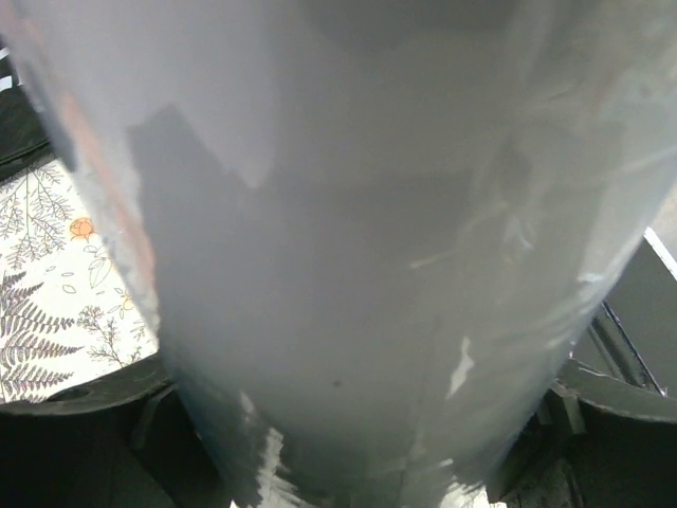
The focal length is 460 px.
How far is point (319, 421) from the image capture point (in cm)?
6.8

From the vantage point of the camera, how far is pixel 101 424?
65 millimetres

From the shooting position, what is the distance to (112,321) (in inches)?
12.91

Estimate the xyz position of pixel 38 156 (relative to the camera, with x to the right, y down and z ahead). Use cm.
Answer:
(-25.6, -8.4, 40.7)

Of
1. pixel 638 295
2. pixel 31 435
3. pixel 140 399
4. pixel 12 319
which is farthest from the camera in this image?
pixel 12 319

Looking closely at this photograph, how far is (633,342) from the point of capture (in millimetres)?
285

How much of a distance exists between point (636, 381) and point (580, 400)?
25.7cm

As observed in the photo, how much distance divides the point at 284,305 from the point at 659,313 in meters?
0.329

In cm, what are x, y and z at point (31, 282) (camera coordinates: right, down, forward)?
(-22.5, 2.1, 35.0)

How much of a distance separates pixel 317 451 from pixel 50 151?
43.4cm

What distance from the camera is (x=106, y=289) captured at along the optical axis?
342 millimetres

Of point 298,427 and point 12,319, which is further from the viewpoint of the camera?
point 12,319

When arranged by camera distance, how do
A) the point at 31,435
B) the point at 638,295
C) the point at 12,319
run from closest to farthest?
1. the point at 31,435
2. the point at 638,295
3. the point at 12,319

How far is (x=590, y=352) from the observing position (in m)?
0.286

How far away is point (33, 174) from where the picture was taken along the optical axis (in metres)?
0.408

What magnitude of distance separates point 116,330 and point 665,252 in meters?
0.400

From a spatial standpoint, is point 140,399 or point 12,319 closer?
point 140,399

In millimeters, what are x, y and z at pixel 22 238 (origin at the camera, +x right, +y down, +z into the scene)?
(-246, -12, 372)

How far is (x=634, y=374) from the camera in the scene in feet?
0.899

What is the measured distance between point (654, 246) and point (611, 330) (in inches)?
3.30

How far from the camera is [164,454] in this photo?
3.23 inches

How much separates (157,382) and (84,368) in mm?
268

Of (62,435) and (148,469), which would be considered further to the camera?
(148,469)
